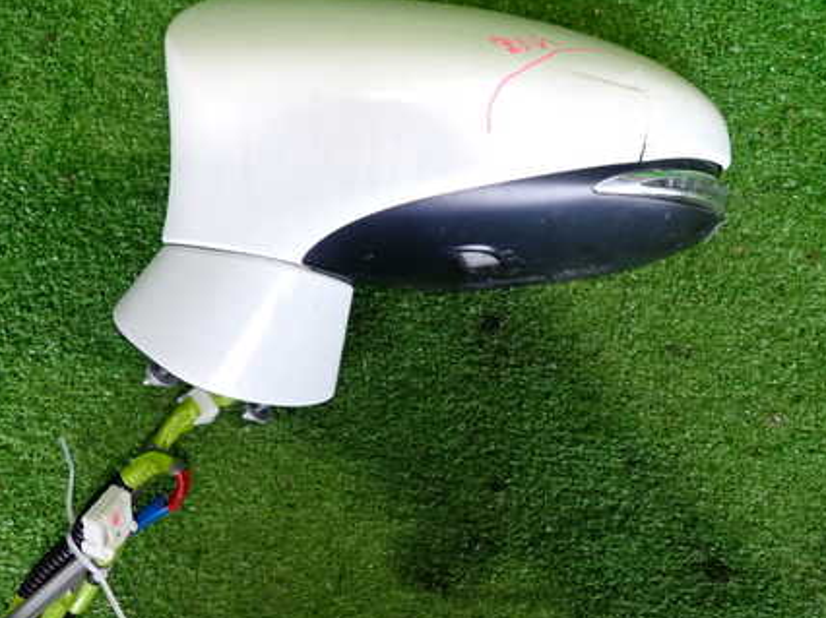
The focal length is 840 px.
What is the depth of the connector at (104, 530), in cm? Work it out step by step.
Opposite edges: (130, 491), (84, 555)
Physical size ≈ 4.0 cm
Size in pixels = √((130 − 84)² + (555 − 491)²) = 79 px
Distance = focal length × physical size / size in pixels = 840 × 4.0 / 79 = 42.5 cm
